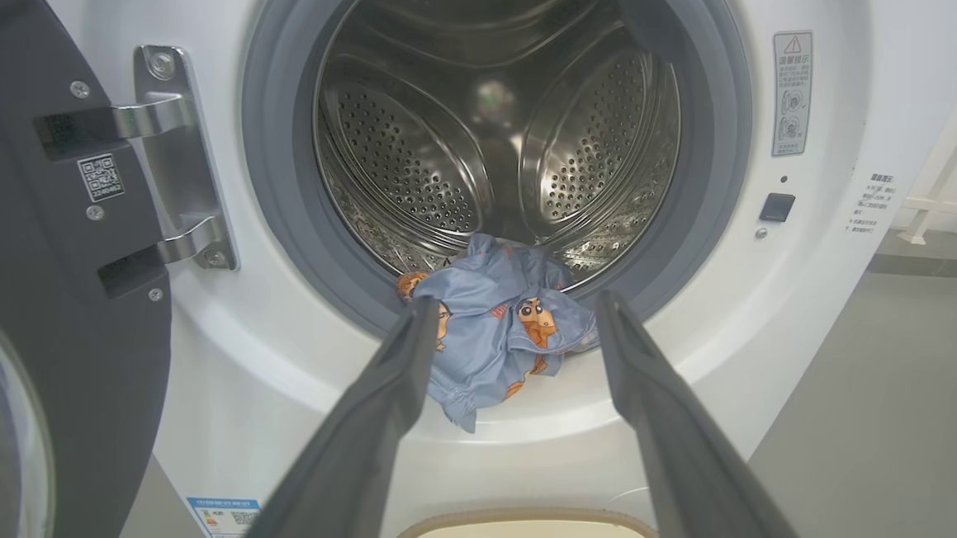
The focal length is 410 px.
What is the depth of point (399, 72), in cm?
55.0
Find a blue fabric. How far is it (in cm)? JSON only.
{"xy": [515, 324], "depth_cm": 32.1}
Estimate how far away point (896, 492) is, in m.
0.626
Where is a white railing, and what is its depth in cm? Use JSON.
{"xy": [937, 202], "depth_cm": 131.2}
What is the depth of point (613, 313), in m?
0.096
